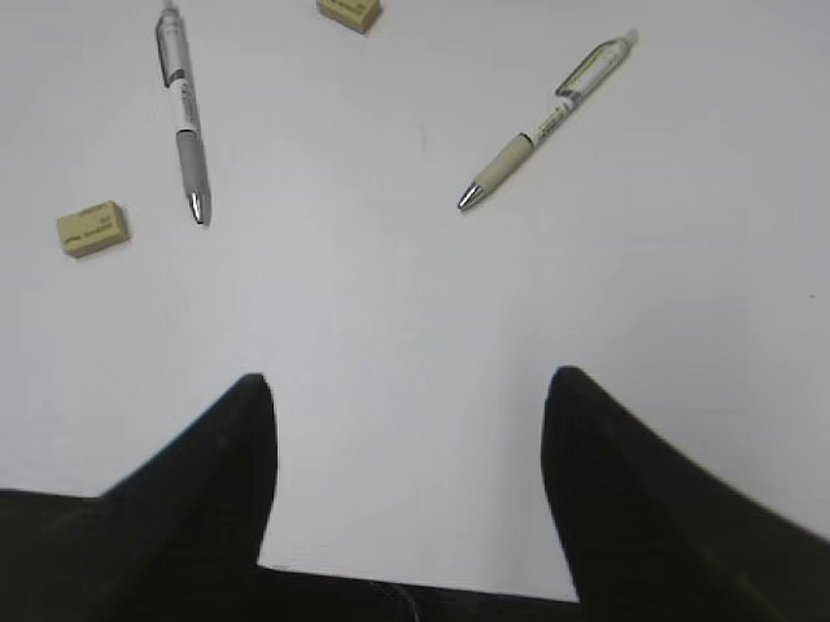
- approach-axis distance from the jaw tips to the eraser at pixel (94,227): 9 inches
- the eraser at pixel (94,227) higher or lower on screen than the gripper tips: higher
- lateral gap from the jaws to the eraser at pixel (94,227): left by 7 inches
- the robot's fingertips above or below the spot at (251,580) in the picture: above
